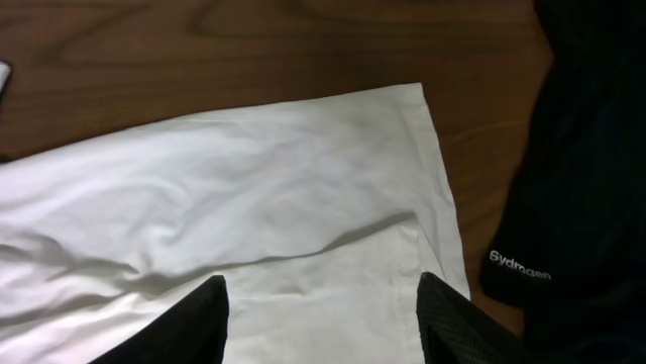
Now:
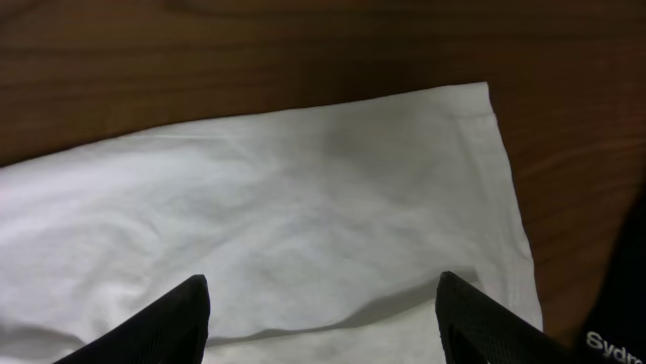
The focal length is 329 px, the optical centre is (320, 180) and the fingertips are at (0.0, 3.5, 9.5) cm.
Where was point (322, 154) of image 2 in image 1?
[307, 133]
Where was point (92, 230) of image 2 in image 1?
[138, 189]
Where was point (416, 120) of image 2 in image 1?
[372, 110]
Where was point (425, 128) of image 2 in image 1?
[379, 115]
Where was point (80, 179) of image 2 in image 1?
[131, 152]
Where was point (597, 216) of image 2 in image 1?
[496, 173]
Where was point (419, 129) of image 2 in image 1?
[374, 116]
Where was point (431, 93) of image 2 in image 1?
[382, 90]
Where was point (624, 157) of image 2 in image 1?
[513, 131]
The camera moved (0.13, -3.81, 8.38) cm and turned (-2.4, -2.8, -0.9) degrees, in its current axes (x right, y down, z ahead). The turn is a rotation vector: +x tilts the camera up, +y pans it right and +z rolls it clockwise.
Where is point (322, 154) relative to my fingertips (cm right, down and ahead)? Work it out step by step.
In image 1: (307, 133)
Lens distortion: small
Corrected for the turn = (307, 133) rotated by (2.4, 2.8, 0.9) degrees = (324, 119)
Disparity in y = 119 - 154 = -35 px
Pixels from centre = 119 - 180 = -61 px
Depth = (focal length * move down - pixels from centre * move ahead) / disparity = (329 * (-3.81) - (-61) * 8.38) / (-35) = (-1253.49 - (-511.18)) / (-35) = -742.31 / (-35) = 21.2 cm
Right of the camera = (x - centre x) * depth / focal length = (322 - 320) * 21.2 / 329 = 0.1 cm
Down from the camera = (y - centre y) * depth / focal length = (154 - 180) * 21.2 / 329 = -1.7 cm
From the fingertips = (right, down, depth) - fingertips = (0.1, -1.7, 21.2) - (0.0, 3.5, 9.5) = (0.1, -5.2, 11.7) cm
Between the fingers? no
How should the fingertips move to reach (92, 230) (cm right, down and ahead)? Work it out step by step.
In image 1: (138, 189)
Lens distortion: small
Corrected for the turn = (138, 189) rotated by (2.4, 2.8, 0.9) degrees = (158, 172)
Disparity in x = 158 - 92 = 66 px
Pixels from centre = 158 - 320 = -162 px
Depth = (focal length * move right - pixels from centre * move ahead) / disparity = (329 * 0.13 - (-162) * 8.38) / 66 = (42.77 - (-1357.56)) / 66 = 1400.33 / 66 = 21.2 cm
Right of the camera ~ -14.9 cm
Down from the camera ~ 3.2 cm
From the fingertips = (right, down, depth) - fingertips = (-14.9, 3.2, 21.2) - (0.0, 3.5, 9.5) = (-14.9, -0.3, 11.7) cm
Between the fingers? no
